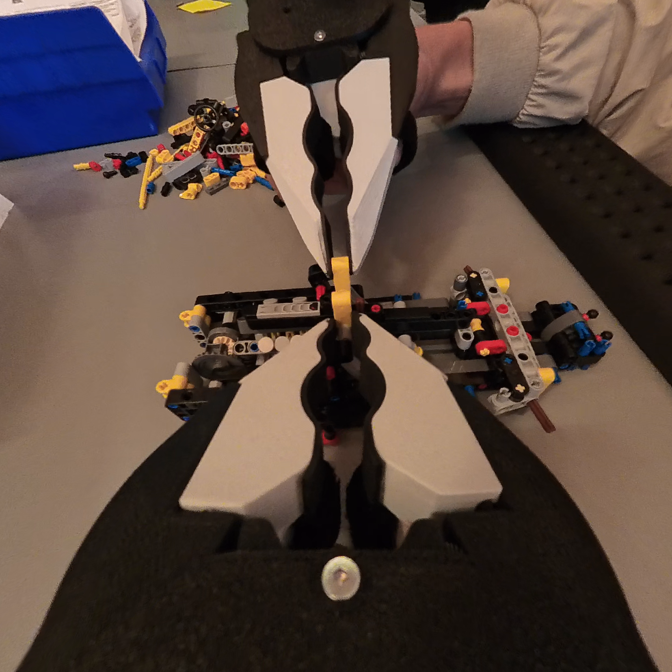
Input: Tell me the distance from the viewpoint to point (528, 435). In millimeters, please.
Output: 165 mm
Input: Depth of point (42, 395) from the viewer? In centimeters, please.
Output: 20.1 cm
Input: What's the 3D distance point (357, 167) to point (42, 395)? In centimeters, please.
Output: 22.2 cm
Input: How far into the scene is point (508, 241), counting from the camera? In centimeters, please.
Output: 24.9 cm
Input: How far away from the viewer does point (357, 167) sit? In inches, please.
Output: 6.2 in
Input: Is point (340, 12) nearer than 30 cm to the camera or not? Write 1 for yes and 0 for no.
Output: 1
